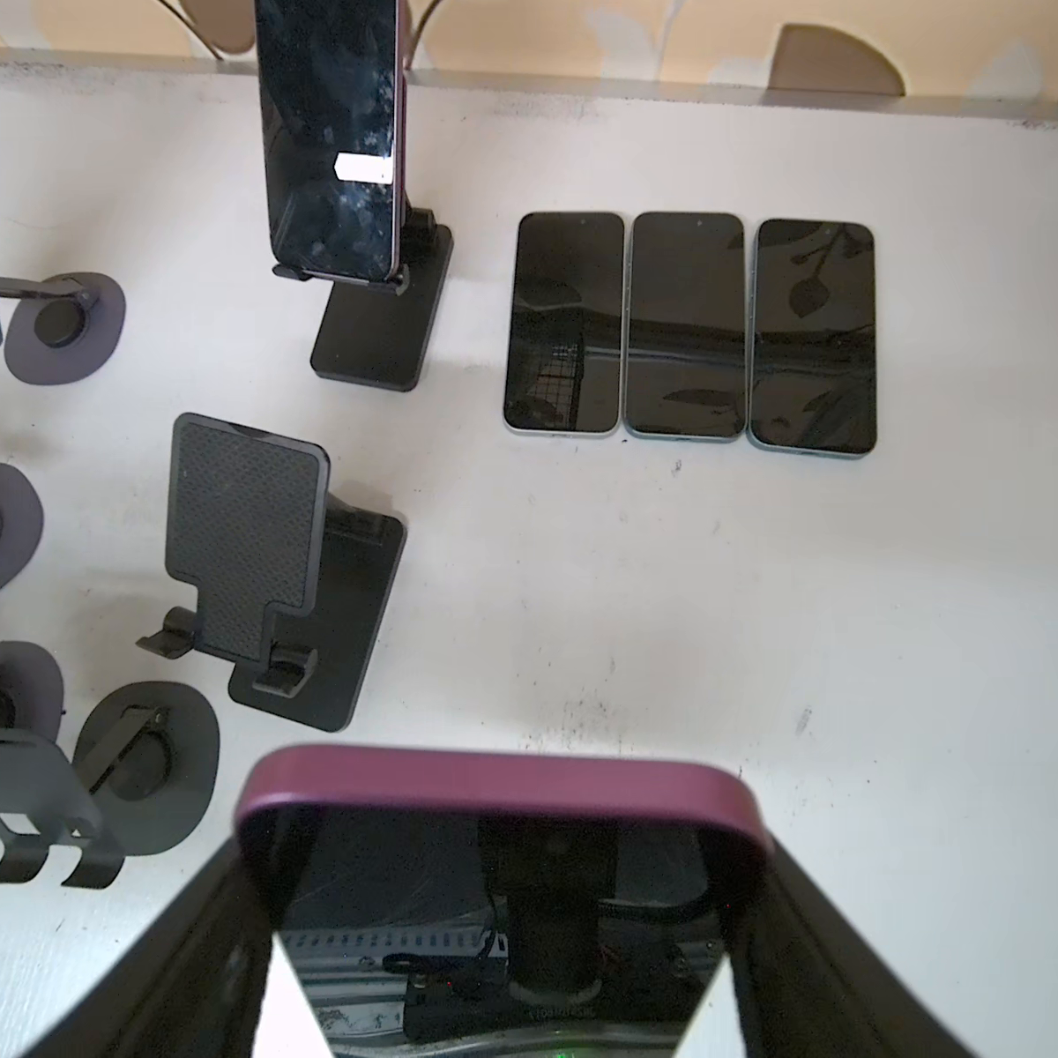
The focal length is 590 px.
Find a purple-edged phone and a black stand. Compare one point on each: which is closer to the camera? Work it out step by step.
Purple-edged phone: at (495, 901), depth ~ 8.5 cm
Black stand: at (289, 560), depth ~ 24.1 cm
Comparison: 8.5 < 24.1
Answer: purple-edged phone
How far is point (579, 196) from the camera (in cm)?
40.7
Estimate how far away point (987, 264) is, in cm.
37.2
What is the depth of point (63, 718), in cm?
33.5
